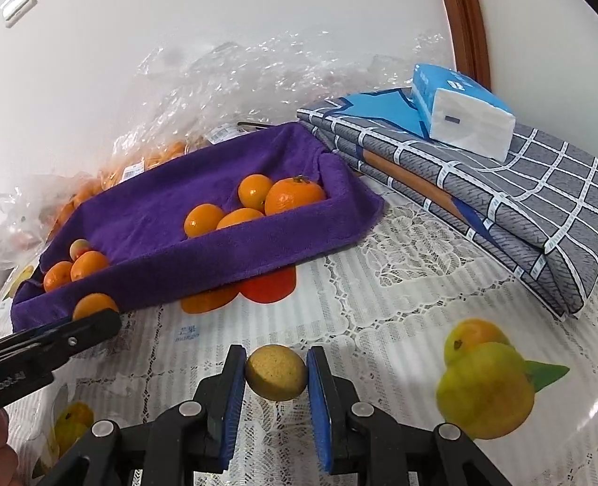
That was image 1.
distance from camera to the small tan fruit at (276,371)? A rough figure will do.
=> Around 10 cm.
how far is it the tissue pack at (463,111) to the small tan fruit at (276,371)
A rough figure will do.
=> Around 26 cm.
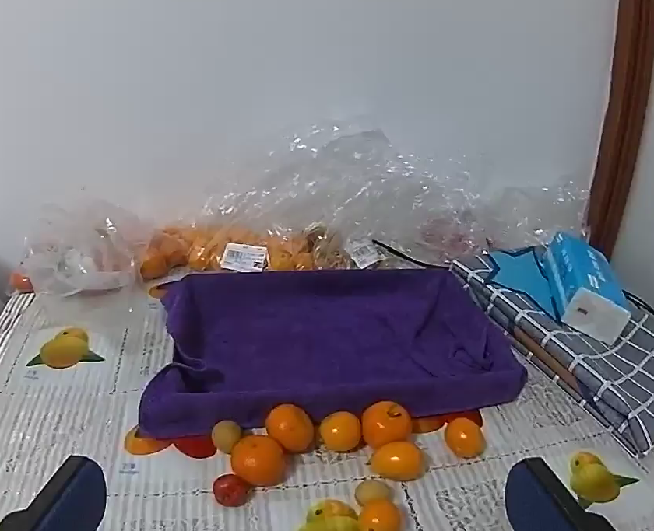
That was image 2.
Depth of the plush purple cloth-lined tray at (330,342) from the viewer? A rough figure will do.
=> Around 51 cm.
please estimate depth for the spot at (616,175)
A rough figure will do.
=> Around 76 cm.
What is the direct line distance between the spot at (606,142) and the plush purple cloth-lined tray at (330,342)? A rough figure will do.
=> Around 65 cm.
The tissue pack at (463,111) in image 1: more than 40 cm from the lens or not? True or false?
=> False.
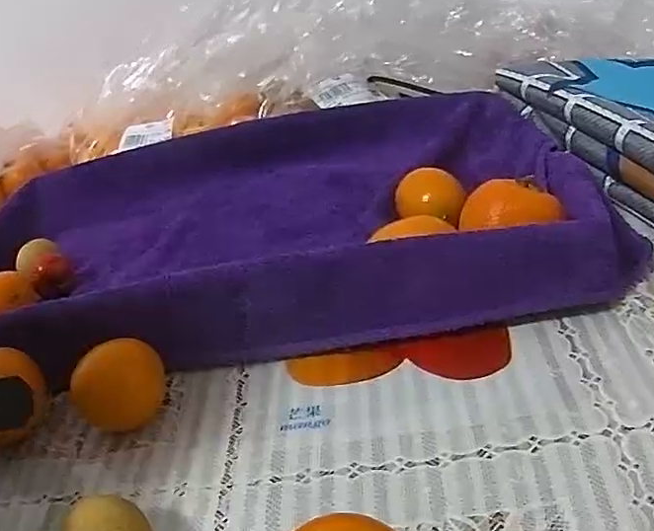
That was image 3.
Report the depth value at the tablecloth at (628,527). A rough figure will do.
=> Around 14 cm.
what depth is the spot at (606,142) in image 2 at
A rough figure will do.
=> Around 75 cm.
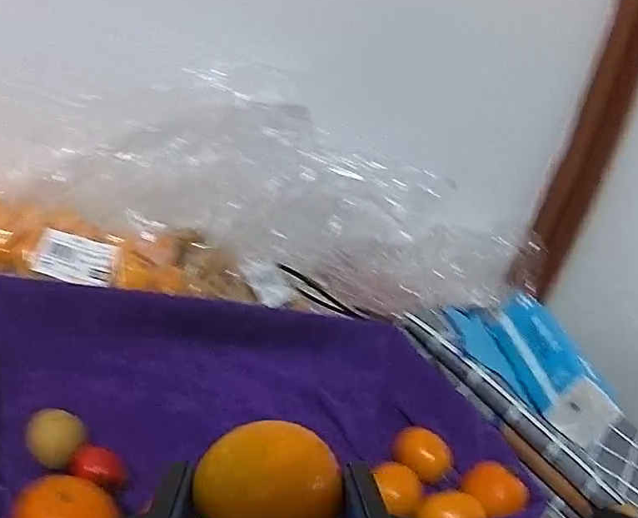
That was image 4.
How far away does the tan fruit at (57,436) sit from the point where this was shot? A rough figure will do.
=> Around 19 cm.
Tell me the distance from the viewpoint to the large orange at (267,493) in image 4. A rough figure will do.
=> Around 9 cm.
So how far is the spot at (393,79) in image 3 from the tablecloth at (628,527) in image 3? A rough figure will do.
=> Around 37 cm.
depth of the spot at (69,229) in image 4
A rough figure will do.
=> Around 36 cm.
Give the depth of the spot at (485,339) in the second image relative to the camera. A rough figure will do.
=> Around 49 cm.
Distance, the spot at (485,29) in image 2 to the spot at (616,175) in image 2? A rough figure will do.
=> Around 36 cm.
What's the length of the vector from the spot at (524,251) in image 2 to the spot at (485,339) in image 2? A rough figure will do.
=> Around 23 cm.
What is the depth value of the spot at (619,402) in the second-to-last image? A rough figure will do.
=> Around 18 cm.
